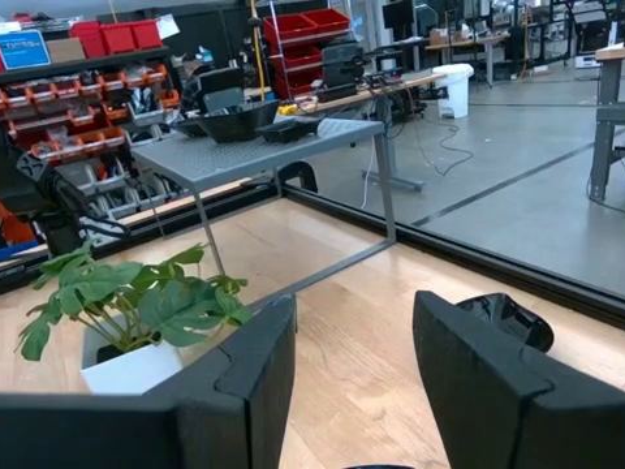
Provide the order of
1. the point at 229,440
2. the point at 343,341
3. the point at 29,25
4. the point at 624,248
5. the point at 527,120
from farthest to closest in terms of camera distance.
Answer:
1. the point at 527,120
2. the point at 624,248
3. the point at 29,25
4. the point at 343,341
5. the point at 229,440

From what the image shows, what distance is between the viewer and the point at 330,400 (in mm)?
320

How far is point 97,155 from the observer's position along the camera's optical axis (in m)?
2.04

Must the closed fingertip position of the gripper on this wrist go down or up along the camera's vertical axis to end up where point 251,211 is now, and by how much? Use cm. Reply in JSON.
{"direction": "up", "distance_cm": 6.0}

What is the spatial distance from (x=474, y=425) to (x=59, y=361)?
0.47m

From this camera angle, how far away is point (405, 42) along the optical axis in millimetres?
4953

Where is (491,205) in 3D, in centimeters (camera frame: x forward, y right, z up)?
(268.7, 114.2, 18.7)

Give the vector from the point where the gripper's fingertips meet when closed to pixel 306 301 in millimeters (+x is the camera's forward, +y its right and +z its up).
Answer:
(344, -16, -53)

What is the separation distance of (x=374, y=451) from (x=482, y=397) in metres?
0.23

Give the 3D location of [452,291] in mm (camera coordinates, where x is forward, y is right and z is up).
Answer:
(422, 140, -57)

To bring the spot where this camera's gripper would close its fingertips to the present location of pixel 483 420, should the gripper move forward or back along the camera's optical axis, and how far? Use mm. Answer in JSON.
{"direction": "back", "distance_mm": 39}

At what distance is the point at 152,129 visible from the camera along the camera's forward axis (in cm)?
209.2

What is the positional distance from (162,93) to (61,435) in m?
2.31

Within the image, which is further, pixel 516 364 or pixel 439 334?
pixel 439 334

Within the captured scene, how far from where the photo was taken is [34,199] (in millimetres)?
583

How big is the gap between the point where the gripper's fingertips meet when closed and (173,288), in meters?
0.23

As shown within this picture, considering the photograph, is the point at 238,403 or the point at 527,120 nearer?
the point at 238,403

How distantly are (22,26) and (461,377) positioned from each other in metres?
2.30

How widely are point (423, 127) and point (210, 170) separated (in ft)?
15.01

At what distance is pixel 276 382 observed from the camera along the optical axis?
0.252 ft

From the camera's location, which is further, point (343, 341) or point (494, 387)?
point (343, 341)

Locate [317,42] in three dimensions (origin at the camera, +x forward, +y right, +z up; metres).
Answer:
(4.763, 0.050, 2.177)

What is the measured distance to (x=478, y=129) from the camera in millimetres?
4264

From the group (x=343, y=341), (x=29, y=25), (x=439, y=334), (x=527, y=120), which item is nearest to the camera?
(x=439, y=334)

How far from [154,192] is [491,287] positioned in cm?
214.1

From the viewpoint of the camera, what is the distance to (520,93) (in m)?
5.27

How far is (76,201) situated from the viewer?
2.091 ft
